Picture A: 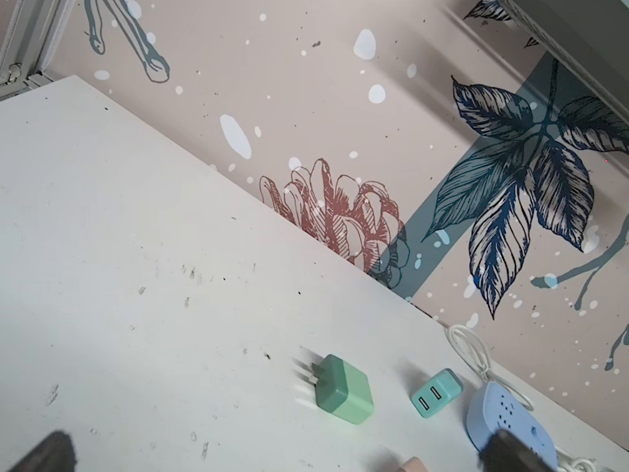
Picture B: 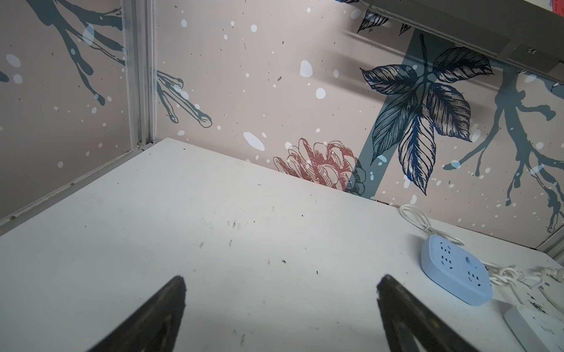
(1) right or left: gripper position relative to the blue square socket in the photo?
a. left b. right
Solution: a.
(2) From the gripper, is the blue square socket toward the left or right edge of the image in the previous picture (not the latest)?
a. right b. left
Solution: a.
